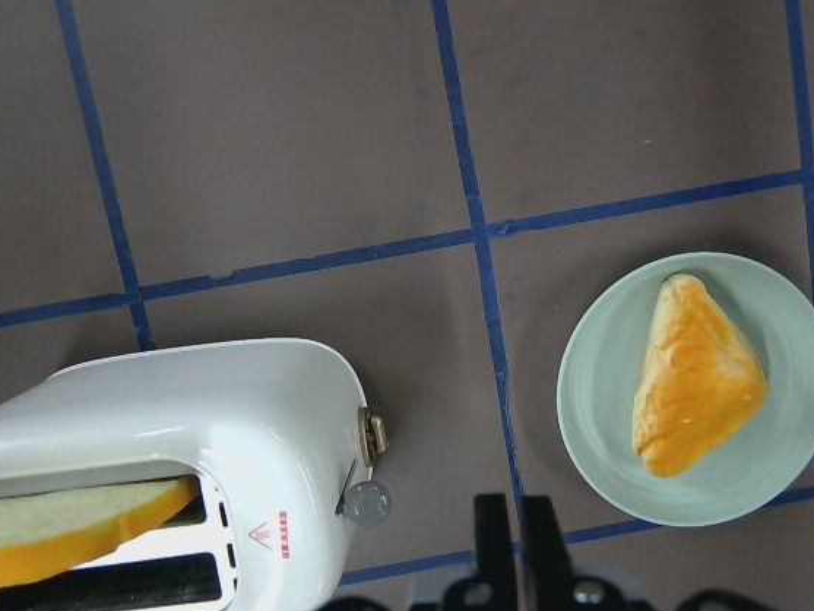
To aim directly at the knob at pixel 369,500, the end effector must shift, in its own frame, down.
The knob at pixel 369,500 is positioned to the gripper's left.
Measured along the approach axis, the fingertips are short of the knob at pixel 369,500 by 0.187 m.
